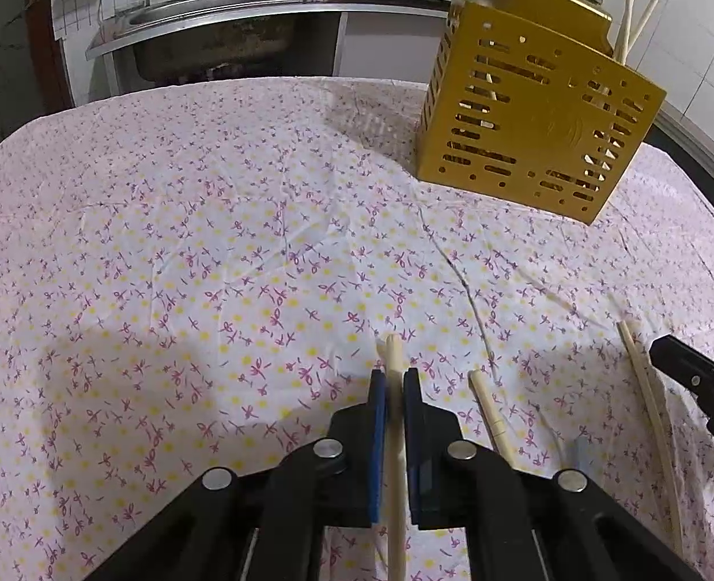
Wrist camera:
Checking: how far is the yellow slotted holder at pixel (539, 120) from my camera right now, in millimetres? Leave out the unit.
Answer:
186
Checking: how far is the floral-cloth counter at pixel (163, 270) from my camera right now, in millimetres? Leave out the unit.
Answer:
167
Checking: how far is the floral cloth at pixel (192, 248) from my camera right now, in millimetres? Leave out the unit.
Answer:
178
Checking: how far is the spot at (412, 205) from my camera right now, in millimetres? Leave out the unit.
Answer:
215
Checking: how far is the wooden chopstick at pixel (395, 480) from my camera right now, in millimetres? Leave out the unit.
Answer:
112
